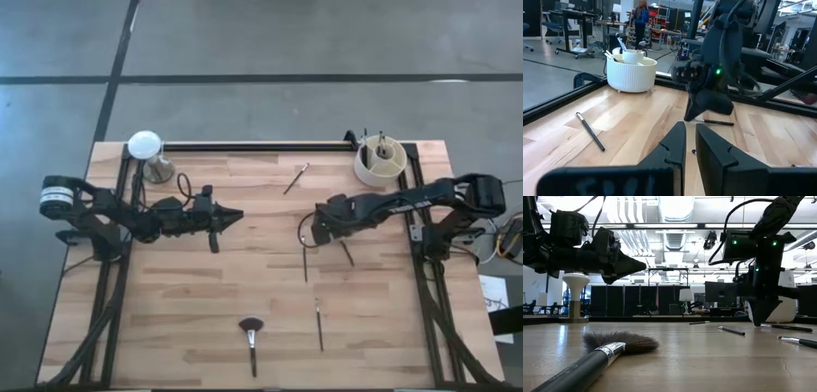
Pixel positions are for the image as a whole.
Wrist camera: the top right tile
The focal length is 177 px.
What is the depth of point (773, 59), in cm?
98.0
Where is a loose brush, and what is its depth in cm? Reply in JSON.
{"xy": [590, 130], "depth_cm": 32.9}
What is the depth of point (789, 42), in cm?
399.9
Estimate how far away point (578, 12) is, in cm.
357.1
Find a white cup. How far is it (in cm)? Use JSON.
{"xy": [632, 58], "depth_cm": 51.1}
